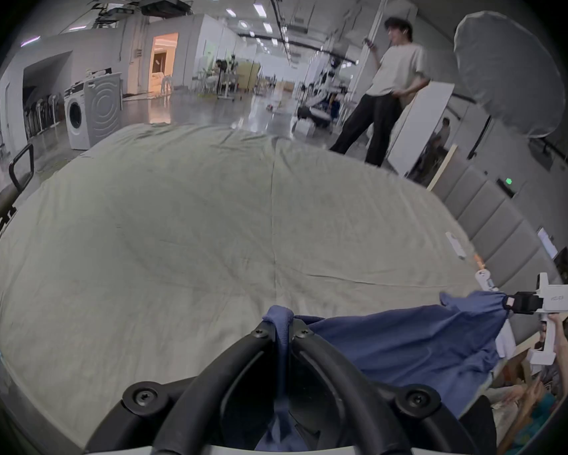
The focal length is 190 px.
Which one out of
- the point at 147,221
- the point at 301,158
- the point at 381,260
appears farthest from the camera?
the point at 301,158

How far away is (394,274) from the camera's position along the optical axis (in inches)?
14.00

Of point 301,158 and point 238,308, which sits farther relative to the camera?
point 301,158

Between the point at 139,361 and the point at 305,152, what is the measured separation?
0.786 m

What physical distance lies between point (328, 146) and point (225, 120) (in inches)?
67.72

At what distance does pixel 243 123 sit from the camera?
2705 mm

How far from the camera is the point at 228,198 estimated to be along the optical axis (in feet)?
1.242

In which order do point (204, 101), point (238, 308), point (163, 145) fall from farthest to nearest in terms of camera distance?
1. point (204, 101)
2. point (163, 145)
3. point (238, 308)

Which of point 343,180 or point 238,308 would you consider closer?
point 238,308

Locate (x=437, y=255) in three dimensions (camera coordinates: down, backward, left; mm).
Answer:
(84, -477, -499)

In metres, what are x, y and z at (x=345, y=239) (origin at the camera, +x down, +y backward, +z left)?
(0.025, -0.390, -0.131)

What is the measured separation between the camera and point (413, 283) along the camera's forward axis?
1.161 feet

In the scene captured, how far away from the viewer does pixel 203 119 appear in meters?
2.551

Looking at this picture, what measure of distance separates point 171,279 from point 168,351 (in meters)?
0.099

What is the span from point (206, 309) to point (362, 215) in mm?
435

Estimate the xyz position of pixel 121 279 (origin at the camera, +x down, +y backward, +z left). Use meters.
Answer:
(0.068, -0.193, 0.227)

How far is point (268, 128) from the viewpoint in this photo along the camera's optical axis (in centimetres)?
279.6

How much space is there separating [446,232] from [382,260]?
0.568 metres

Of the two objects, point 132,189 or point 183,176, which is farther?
point 183,176

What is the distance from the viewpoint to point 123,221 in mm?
260

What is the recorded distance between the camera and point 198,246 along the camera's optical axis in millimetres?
275

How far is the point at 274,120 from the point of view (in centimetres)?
332.4

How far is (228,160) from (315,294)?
0.421m
